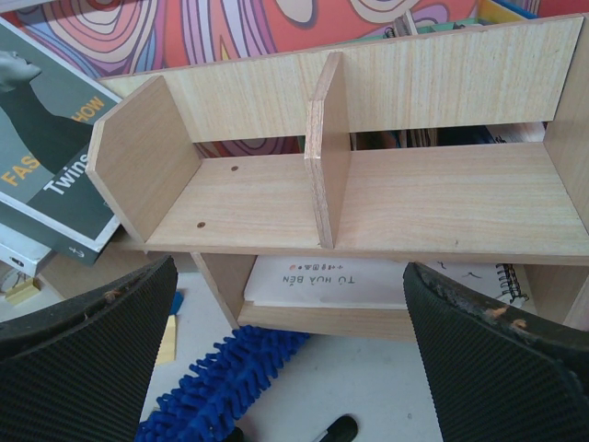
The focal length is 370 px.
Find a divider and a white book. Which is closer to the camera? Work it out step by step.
Divider: pixel (328, 154), depth ~ 26.7 cm
White book: pixel (282, 281), depth ~ 43.1 cm
Comparison: 26.7 < 43.1
Closer: divider
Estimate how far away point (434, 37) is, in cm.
29.4
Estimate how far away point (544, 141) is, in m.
0.336
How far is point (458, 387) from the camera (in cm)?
10.1
